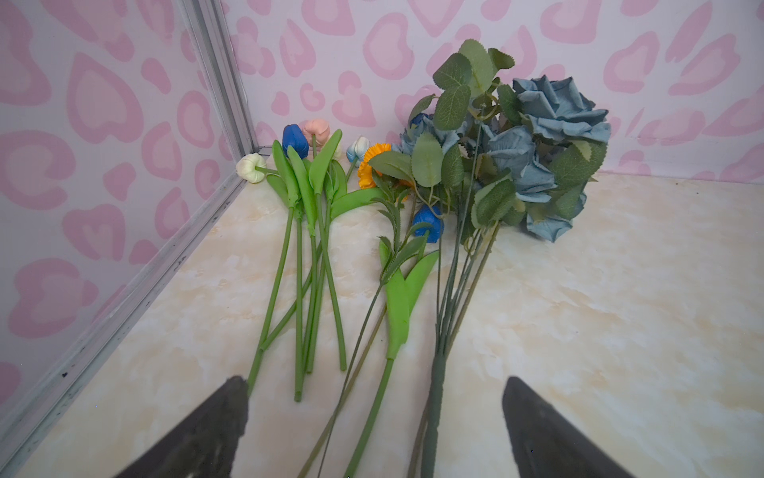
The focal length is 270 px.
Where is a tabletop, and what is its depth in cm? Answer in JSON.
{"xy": [620, 290], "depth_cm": 24.9}
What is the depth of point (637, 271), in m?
0.266
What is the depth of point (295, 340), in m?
0.210
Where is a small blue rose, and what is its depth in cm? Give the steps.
Location: (430, 219)
Opposite edges: (423, 205), (432, 243)
Span in the image = √((432 - 423)² + (243 - 205)²) = 39 px
Actual span ≈ 3.8 cm
Depth = focal length × actual span / span in the image = 270 × 3.8 / 39 = 26.3 cm
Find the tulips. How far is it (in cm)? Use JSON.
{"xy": [305, 198], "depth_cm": 29.9}
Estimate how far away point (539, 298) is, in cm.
24.2
